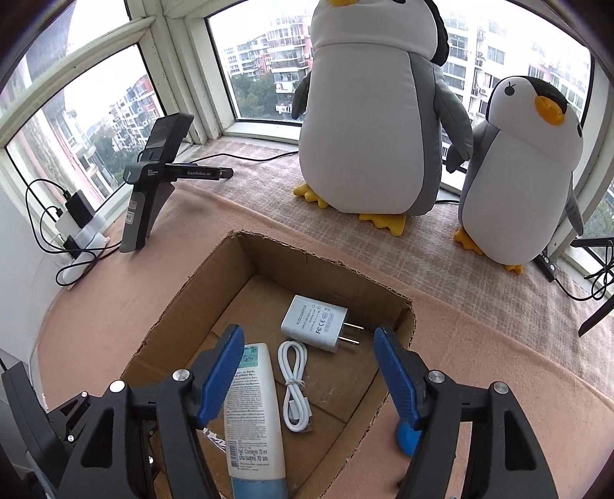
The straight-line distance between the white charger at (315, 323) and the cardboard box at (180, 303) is 113 mm.
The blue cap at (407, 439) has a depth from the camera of 134 mm.
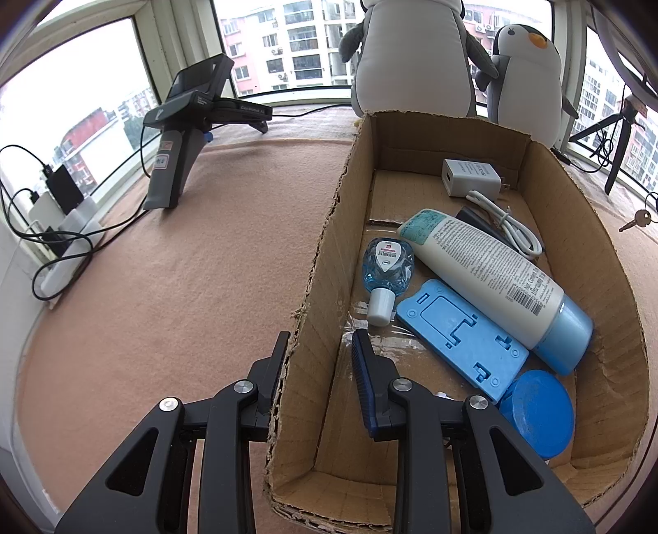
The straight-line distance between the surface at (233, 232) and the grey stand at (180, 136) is 150 mm.
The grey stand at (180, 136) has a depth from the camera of 222 mm.
